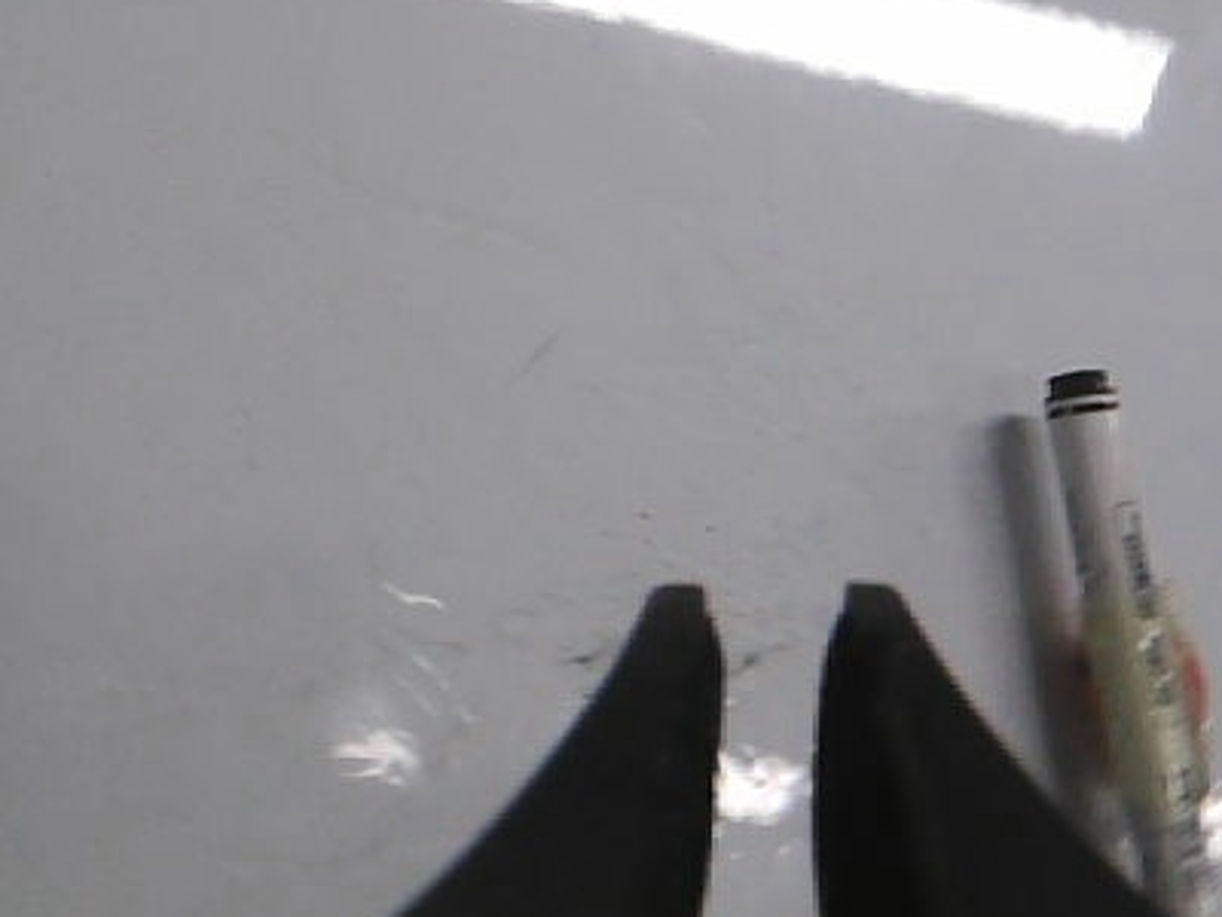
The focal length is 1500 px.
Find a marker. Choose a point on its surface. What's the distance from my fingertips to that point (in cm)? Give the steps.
Where the fingertips would meet: at (775, 691), depth ≈ 11.6 cm
Marker: at (1134, 652), depth ≈ 30.0 cm
Ahead = object depth - fingertip depth = 30.0 - 11.6 = 18.4 cm
Right of the fingertips ≈ 7.1 cm
Down from the fingertips ≈ 4.4 cm
Distance = √(ahead² + right² + down²) = √(18.4² + 7.1² + 4.4²) = 20.2 cm
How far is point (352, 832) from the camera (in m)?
0.259
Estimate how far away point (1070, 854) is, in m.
0.077
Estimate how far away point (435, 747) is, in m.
0.266
